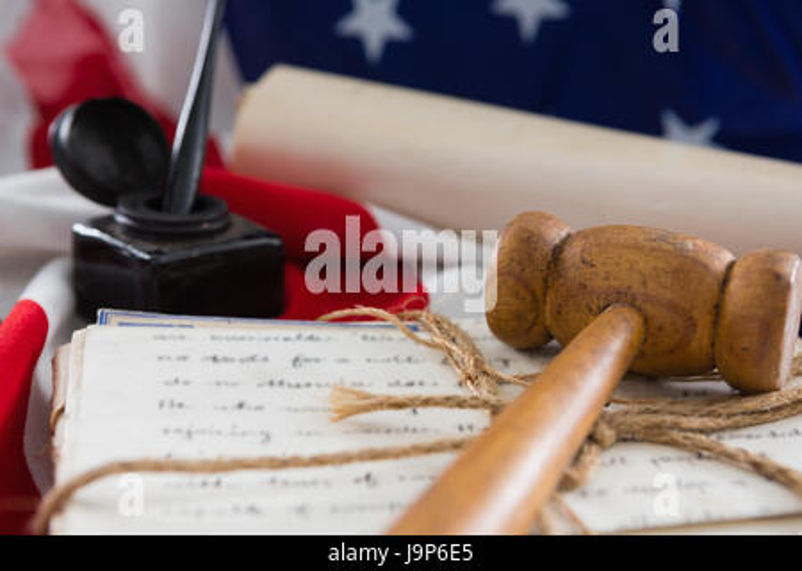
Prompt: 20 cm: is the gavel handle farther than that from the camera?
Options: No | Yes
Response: Yes

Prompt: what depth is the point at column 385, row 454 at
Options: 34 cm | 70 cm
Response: 34 cm

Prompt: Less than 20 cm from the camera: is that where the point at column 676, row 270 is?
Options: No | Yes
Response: No

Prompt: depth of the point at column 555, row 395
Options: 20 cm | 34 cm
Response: 34 cm

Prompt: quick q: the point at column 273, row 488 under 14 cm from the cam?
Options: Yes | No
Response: No

